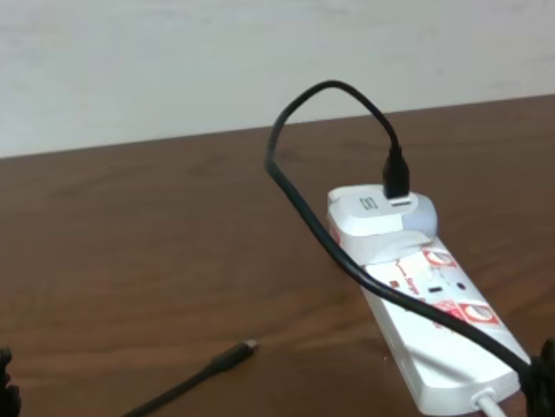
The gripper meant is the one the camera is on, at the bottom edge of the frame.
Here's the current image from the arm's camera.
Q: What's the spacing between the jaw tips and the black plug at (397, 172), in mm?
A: I estimate 265 millimeters.
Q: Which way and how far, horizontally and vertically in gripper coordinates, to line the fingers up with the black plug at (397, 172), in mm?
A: Move the gripper 88 millimeters to the right and 50 millimeters down.
